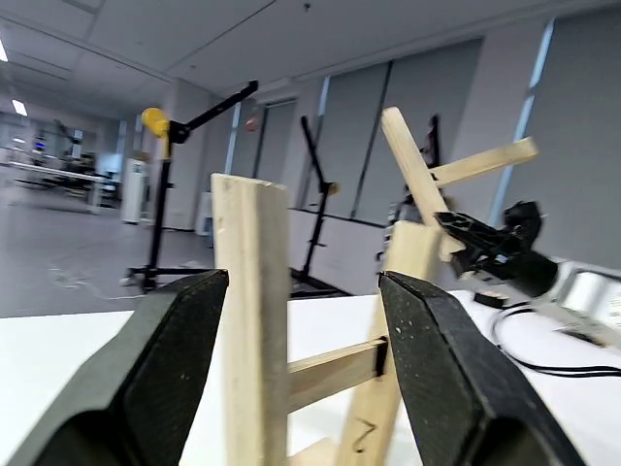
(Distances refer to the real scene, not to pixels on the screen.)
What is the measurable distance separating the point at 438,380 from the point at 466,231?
0.311 m

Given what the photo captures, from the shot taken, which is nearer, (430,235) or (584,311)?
(430,235)

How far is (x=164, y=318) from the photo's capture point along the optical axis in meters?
0.064

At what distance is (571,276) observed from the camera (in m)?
0.300

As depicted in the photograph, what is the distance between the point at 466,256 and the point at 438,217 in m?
0.054

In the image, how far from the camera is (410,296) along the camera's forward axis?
7.7 centimetres

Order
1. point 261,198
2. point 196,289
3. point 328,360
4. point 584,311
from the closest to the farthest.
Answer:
point 196,289, point 261,198, point 328,360, point 584,311

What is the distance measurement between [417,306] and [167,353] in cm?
5.8

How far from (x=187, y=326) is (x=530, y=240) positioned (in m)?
0.373

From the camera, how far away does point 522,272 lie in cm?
31.9

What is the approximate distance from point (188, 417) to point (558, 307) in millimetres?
375

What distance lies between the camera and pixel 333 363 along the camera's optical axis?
19.3cm

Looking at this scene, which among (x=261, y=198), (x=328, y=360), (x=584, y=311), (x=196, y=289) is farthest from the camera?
(x=584, y=311)

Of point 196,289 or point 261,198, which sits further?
point 261,198

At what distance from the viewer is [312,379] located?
182 mm

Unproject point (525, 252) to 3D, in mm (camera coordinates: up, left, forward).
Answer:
(1, -232, 319)

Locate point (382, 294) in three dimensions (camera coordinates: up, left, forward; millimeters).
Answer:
(-14, -25, 100)

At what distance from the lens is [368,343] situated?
0.731 ft

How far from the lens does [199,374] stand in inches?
3.02

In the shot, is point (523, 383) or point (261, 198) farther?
point (261, 198)

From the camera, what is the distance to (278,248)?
13.3 centimetres

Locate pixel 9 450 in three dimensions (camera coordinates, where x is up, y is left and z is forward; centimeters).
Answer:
(-15.9, 24.3, 22.6)
